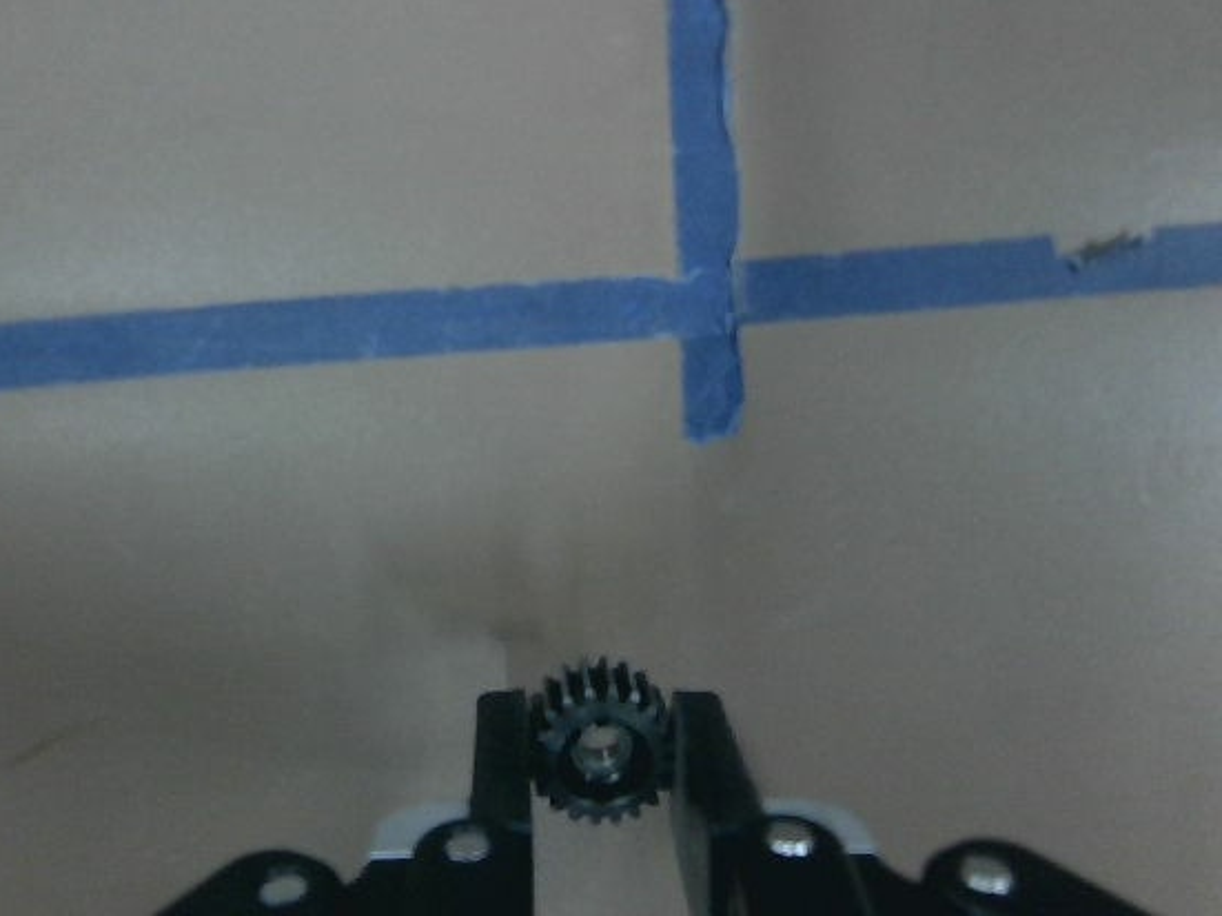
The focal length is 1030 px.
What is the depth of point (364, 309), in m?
0.16
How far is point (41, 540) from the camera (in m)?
0.16
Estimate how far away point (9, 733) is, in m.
0.16
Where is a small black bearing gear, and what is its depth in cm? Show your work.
Pixel: (597, 715)
Opposite edges: (535, 740), (668, 740)
Size in the image = 668 - 535 = 133 px
Real size ~ 1.8 cm
Distance = focal length * real size / size in the image = 1030 * 1.8 / 133 = 13.9 cm
